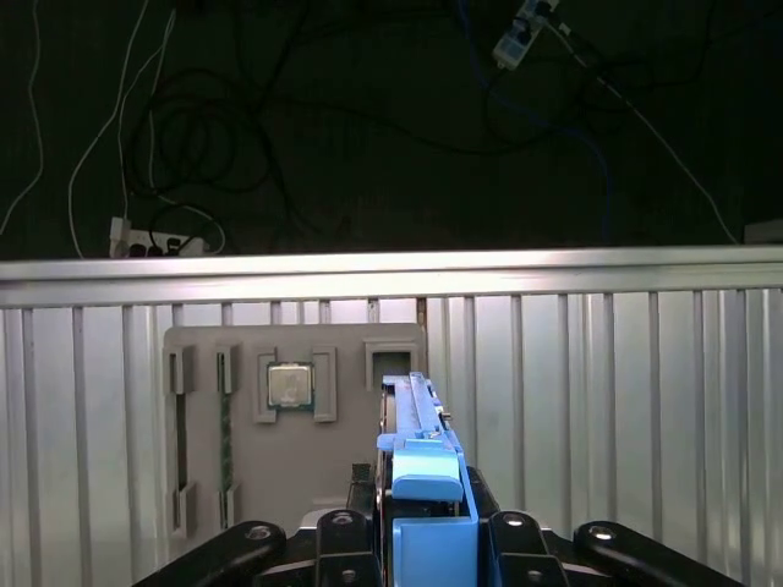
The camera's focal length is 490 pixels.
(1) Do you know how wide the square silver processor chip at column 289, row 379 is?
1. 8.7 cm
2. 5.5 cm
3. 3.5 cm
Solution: 3
